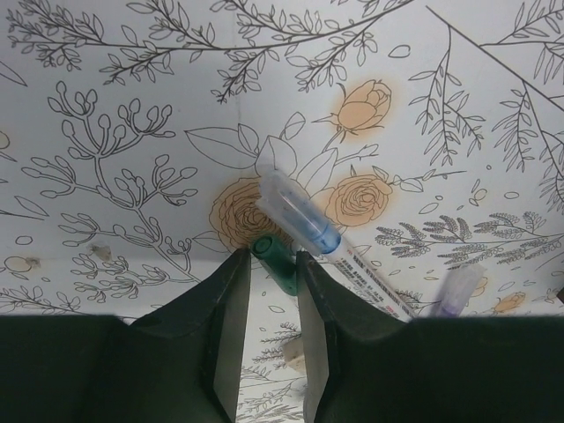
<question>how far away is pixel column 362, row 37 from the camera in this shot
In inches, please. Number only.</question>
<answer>4.1</answer>
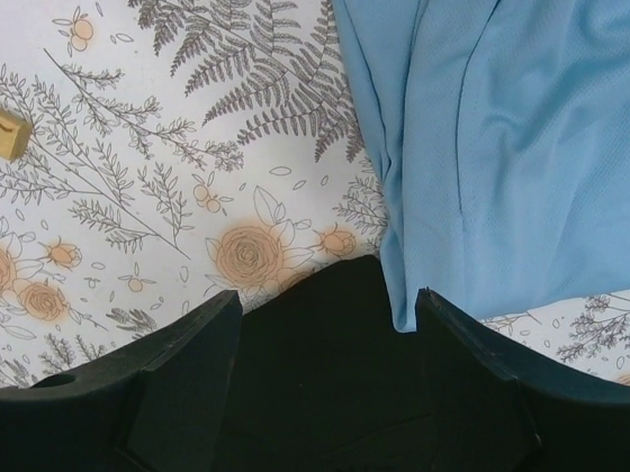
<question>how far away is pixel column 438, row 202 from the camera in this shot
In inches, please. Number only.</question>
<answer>8.9</answer>
